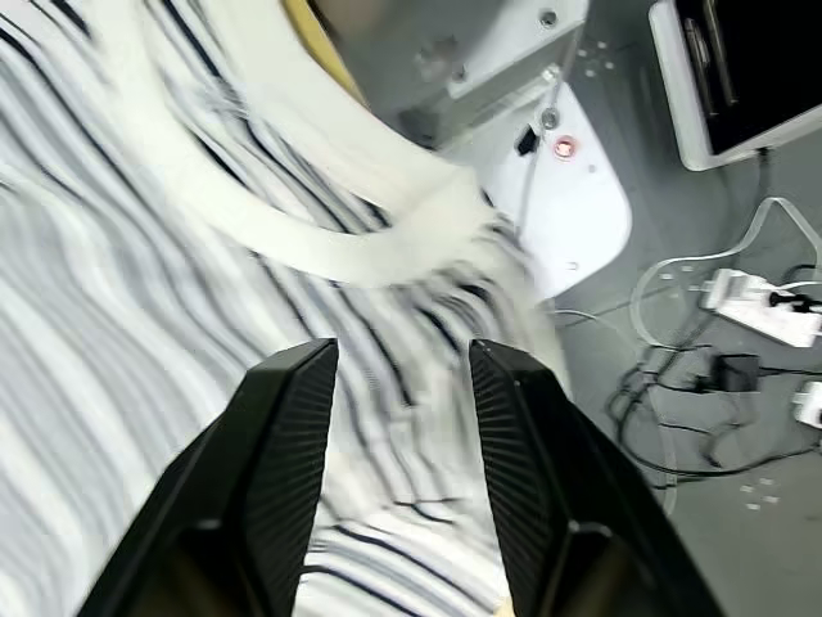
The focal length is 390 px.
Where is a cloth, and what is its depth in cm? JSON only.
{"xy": [93, 427], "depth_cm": 14.1}
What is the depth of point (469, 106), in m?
0.244
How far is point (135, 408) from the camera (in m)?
0.144
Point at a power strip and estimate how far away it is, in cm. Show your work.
Position in the image: (737, 295)
Edges: (754, 329), (773, 285)
Span in the image = √((773 − 754)² + (329 − 285)²) = 48 px
True span ≈ 10.4 cm
Distance = focal length × true span ÷ span in the image = 390 × 10.4 ÷ 48 = 84.5 cm
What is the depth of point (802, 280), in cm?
85.1
